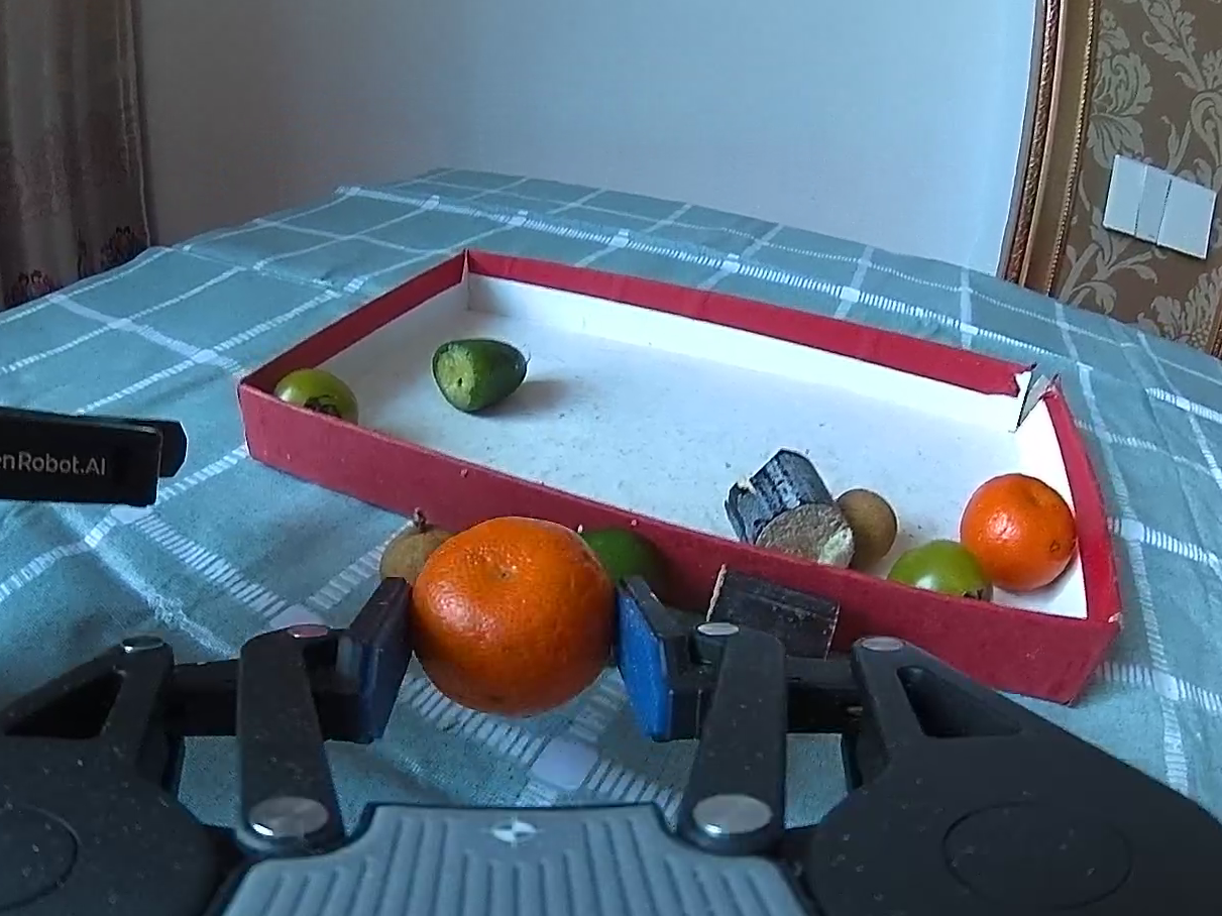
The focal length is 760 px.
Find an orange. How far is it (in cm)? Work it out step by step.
Pixel: (511, 599)
Opposite edges: (413, 616), (615, 616)
Size in the image = 615 - 413 = 202 px
Physical size ≈ 3.3 cm
Depth = focal length · physical size / size in the image = 760 · 3.3 / 202 = 12.4 cm
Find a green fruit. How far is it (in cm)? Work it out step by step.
Pixel: (477, 372)
Opposite edges: (433, 375), (525, 375)
Size in the image = 525 - 433 = 92 px
Physical size ≈ 3.9 cm
Depth = focal length · physical size / size in the image = 760 · 3.9 / 92 = 32.2 cm
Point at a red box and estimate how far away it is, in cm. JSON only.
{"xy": [1021, 650], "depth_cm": 17.6}
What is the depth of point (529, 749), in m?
0.18
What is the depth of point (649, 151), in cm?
86.8
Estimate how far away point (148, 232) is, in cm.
109.8
